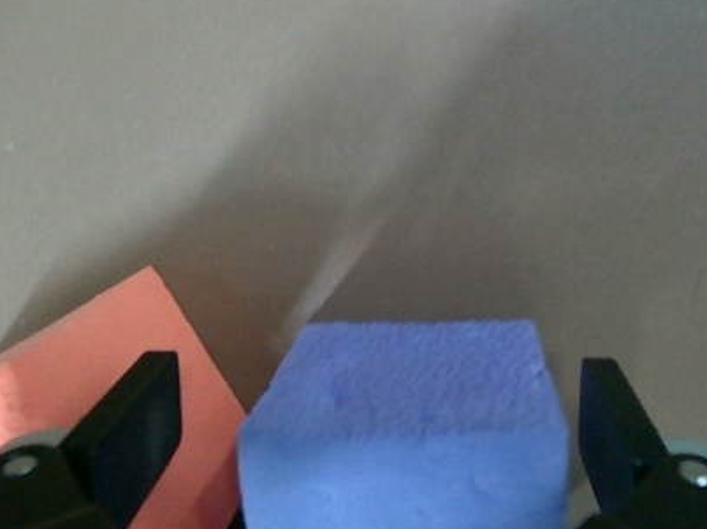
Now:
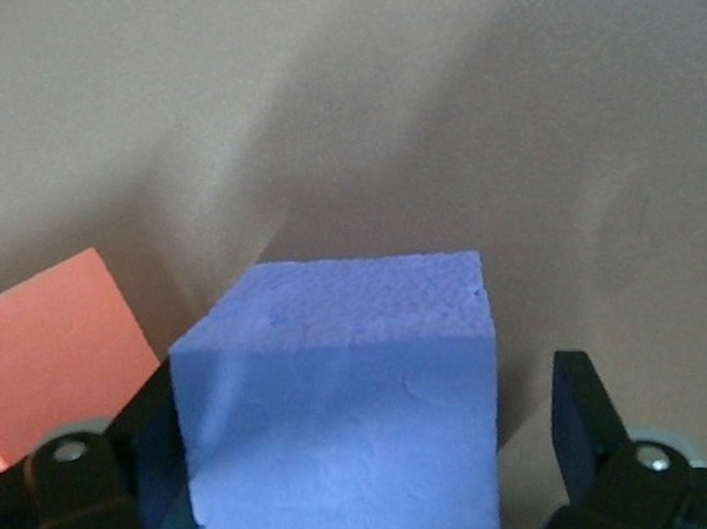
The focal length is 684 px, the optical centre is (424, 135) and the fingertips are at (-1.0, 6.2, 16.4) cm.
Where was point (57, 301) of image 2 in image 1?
[120, 320]
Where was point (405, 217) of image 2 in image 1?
[457, 262]
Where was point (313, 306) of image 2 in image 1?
[375, 383]
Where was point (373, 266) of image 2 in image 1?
[428, 334]
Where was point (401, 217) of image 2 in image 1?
[453, 261]
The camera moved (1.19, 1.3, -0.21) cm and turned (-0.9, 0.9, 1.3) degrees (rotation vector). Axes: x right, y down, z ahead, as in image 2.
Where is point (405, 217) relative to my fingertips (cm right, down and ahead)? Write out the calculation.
Same point in image 1: (457, 262)
Lens distortion: small
With the camera's turn undone = (457, 262) rotated by (0.9, -0.9, -1.3) degrees = (449, 250)
Parallax in x = 449 - 405 = 44 px
Pixels from centre = 449 - 424 = 25 px
Depth = (focal length * move right - pixels from centre * move ahead) / parallax = (684 * 1.19 - 25 * (-0.21)) / 44 = (813.96 - (-5.25)) / 44 = 819.21 / 44 = 18.6 cm
Right of the camera = (x - centre x) * depth / focal length = (405 - 424) * 18.6 / 684 = -0.5 cm
Down from the camera = (y - centre y) * depth / focal length = (217 - 135) * 18.6 / 684 = 2.2 cm
From the fingertips = (right, down, depth) - fingertips = (-0.5, 2.2, 18.6) - (-1.0, 6.2, 16.4) = (0.5, -4.0, 2.2) cm
Between the fingers? no
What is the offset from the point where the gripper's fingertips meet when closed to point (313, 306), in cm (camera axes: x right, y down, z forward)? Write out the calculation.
Same point in image 1: (375, 383)
Lens distortion: small
With the camera's turn undone = (375, 383) rotated by (0.9, -0.9, -1.3) degrees = (370, 372)
Parallax in y = 372 - 306 = 66 px
Pixels from centre = 372 - 135 = 237 px
Depth = (focal length * move down - pixels from centre * move ahead) / parallax = (684 * 1.3 - 237 * (-0.21)) / 66 = (889.2 - (-49.77)) / 66 = 938.97 / 66 = 14.2 cm
Right of the camera = (x - centre x) * depth / focal length = (313 - 424) * 14.2 / 684 = -2.3 cm
Down from the camera = (y - centre y) * depth / focal length = (306 - 135) * 14.2 / 684 = 3.5 cm
From the fingertips = (right, down, depth) - fingertips = (-2.3, 3.5, 14.2) - (-1.0, 6.2, 16.4) = (-1.3, -2.7, -2.2) cm
Between the fingers? no
